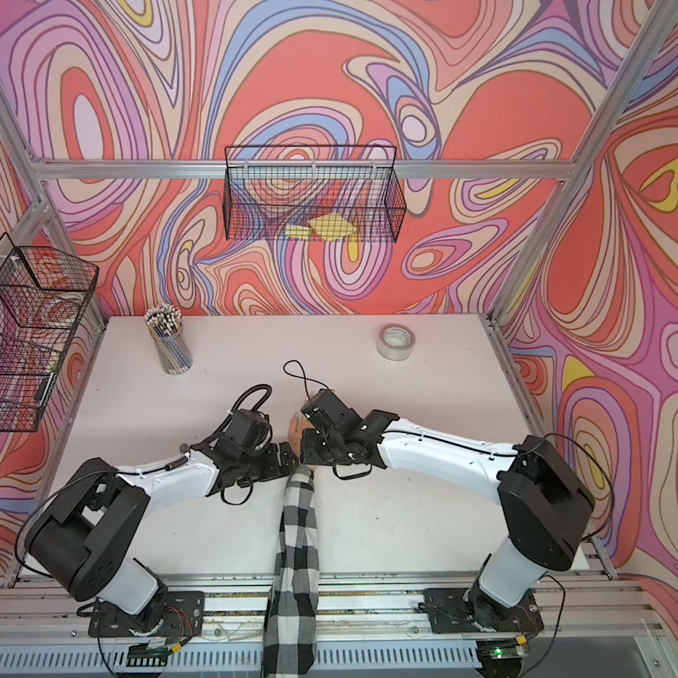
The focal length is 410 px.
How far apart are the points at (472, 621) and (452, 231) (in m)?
0.863
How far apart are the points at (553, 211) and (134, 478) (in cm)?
107.5
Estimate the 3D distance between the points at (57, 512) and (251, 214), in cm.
79.5
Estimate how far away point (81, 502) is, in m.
0.465
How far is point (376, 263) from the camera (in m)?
1.142
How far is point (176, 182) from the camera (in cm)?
96.0
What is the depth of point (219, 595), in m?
0.782
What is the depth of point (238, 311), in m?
1.256
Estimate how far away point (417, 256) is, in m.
1.123
